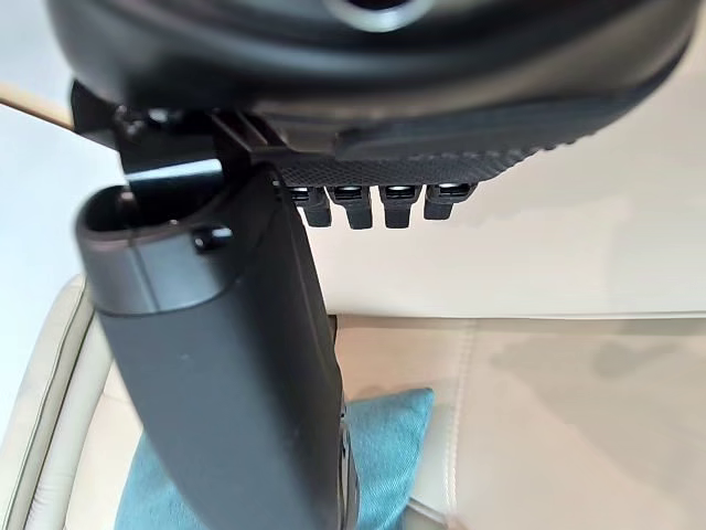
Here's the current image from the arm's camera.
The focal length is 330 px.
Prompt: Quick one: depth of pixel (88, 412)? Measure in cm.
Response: Pixel (88, 412) sits about 59.6 cm away.

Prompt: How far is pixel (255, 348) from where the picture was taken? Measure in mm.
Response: It's roughly 53 mm from the lens.

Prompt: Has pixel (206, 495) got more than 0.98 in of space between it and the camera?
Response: yes

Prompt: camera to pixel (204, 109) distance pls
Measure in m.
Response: It's roughly 0.050 m from the lens.

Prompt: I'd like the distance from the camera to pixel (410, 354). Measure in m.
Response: Somewhere near 0.423 m.

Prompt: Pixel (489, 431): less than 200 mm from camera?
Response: no

